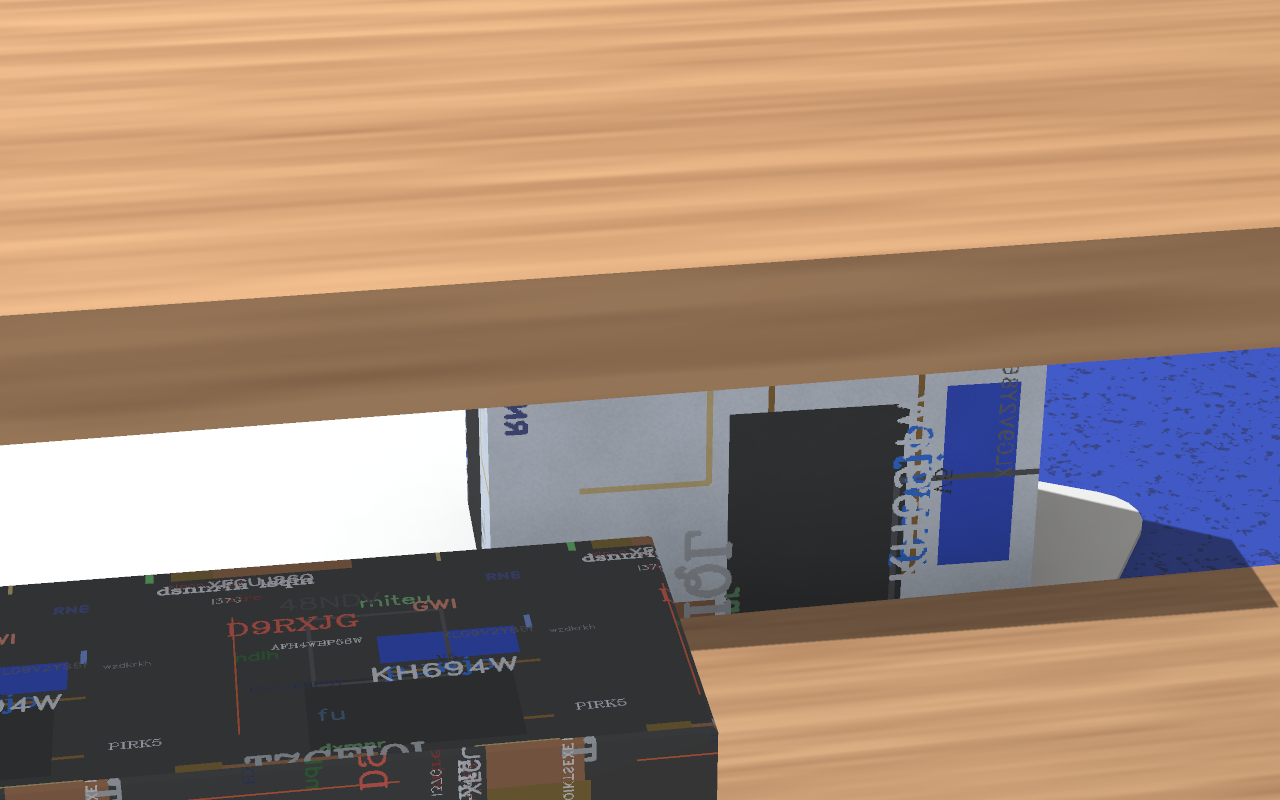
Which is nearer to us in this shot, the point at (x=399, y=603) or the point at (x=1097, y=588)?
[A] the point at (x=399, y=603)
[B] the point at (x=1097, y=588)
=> [A] the point at (x=399, y=603)
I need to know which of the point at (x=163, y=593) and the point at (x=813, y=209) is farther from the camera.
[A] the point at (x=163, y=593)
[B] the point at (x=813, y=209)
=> [A] the point at (x=163, y=593)
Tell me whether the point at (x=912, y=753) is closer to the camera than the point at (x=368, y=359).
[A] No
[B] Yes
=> [A] No
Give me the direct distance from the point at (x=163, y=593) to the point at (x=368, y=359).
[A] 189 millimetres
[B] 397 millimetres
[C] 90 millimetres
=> [A] 189 millimetres
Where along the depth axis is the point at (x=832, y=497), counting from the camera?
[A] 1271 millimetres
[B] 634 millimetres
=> [B] 634 millimetres
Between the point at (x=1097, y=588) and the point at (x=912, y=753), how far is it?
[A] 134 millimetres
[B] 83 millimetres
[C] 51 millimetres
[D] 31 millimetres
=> [B] 83 millimetres
